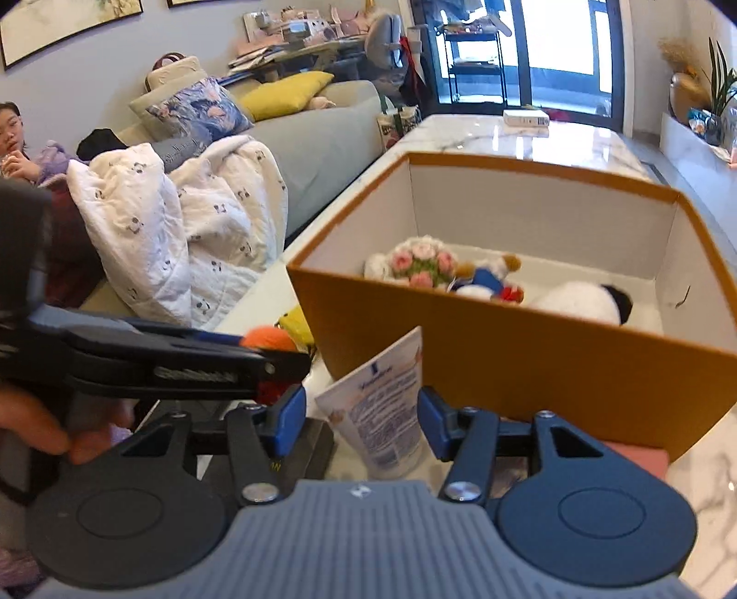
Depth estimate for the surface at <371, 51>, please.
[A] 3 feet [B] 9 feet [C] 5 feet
[C]
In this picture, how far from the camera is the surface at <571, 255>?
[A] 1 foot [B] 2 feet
[A]
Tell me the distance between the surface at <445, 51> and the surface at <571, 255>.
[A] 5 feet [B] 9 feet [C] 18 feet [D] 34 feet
[B]
